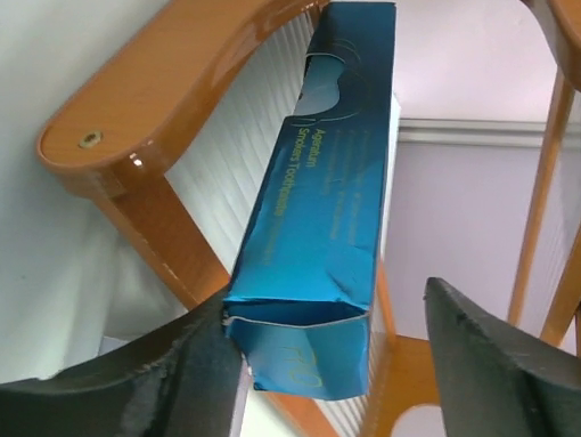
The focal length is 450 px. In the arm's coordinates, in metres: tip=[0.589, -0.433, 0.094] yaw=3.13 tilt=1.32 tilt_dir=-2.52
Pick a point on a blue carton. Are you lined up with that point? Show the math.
Blue carton: pixel (297, 302)
Spot straight below the gripper: (335, 284)
Offset right in the picture: about -0.042 m
Offset up in the picture: about 0.012 m, after correcting for the viewing angle (in raw pixels, the point is below the landing spot)
Picture right, in the arm's axes = (cos(yaw), sin(yaw)) = (cos(3.13), sin(3.13)) = (-1.000, 0.012)
Picture up, in the arm's axes = (-sin(yaw), cos(yaw)) = (-0.012, -1.000)
Move = offset right * picture right + offset up * picture up = -0.042 * (-1.000, 0.012) + 0.012 * (-0.012, -1.000) = (0.042, -0.013) m
Target = tip + move = (0.589, -0.433) + (0.042, -0.013) = (0.631, -0.446) m
Distance to move = sqrt(0.042^2 + (-0.013)^2) = 0.044 m
Lined up (within 0.02 m)? 0.044 >= 0.02, so no
